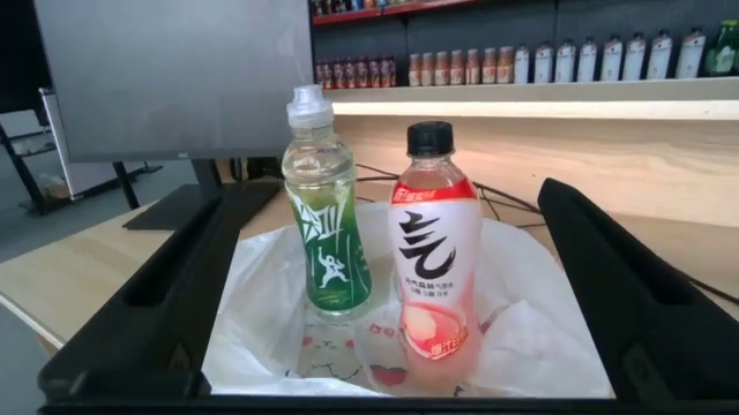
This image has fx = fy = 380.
Please work out how wide the green label at pixel (337,270) is. A rough figure will do.

~52 mm

Please work out how wide the black cap at pixel (430,133) is. A rough figure will do.

~28 mm

From this vantage point, how far off is the green label at pixel (337,270)? A rough figure will do.

~369 mm

